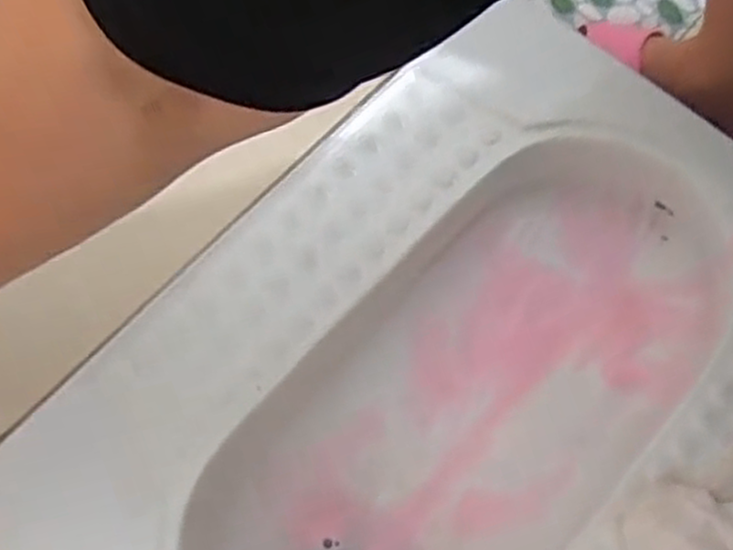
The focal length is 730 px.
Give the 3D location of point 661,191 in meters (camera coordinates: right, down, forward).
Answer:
(0.255, -0.070, 0.619)

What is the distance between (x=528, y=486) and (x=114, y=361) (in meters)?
0.321

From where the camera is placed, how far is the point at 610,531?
43.9 centimetres

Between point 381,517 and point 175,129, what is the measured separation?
40.2 centimetres

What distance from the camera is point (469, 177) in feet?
1.895

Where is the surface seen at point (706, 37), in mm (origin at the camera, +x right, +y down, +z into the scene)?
(256, -173, 553)

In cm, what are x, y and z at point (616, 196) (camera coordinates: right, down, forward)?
(21.7, -6.5, 62.4)

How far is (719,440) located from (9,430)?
478 millimetres

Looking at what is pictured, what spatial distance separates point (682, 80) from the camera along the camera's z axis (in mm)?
587

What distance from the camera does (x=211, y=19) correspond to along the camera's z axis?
1.072ft

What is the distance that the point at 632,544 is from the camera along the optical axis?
0.426 m

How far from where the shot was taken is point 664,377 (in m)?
0.560

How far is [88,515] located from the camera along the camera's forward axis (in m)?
0.503

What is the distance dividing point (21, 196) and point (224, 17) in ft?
0.344

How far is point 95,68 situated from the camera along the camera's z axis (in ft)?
0.896

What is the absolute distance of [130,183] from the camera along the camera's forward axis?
0.317 metres
